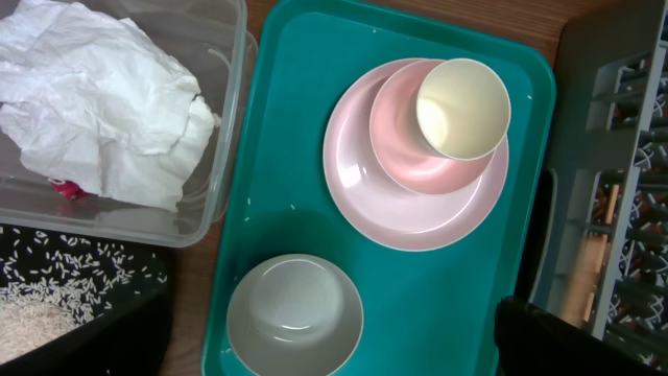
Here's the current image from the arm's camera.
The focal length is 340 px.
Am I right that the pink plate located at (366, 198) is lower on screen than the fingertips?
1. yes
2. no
2.
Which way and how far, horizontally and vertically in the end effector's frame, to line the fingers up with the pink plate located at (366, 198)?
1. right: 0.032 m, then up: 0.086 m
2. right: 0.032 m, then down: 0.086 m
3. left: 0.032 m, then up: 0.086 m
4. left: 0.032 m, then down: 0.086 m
2.
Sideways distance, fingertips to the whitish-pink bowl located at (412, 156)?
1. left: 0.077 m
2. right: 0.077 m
2.
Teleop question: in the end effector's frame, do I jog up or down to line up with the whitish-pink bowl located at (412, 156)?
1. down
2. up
1.
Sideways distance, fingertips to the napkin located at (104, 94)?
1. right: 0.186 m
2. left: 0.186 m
2.
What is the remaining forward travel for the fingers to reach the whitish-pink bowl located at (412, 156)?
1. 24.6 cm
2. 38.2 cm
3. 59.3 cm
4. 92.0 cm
1.
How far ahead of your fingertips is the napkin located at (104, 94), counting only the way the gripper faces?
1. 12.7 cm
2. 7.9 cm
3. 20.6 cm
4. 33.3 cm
3.
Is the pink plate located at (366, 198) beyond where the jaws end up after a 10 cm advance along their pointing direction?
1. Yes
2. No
1.
